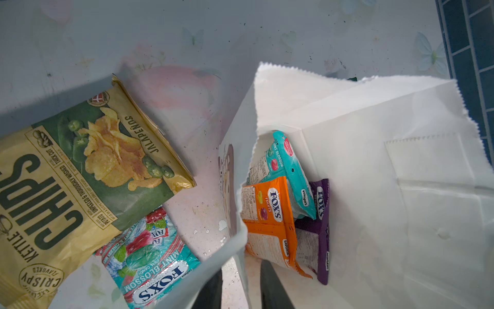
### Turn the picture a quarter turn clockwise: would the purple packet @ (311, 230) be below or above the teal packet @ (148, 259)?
below

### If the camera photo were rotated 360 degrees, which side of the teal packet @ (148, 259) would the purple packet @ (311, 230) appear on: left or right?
right

